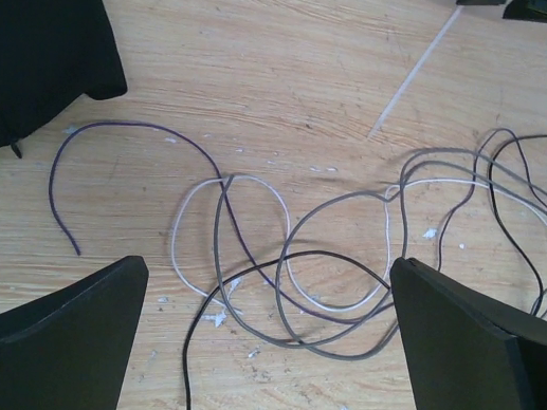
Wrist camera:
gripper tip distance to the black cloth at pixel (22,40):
0.220 metres
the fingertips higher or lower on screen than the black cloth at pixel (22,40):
lower
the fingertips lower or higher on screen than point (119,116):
lower
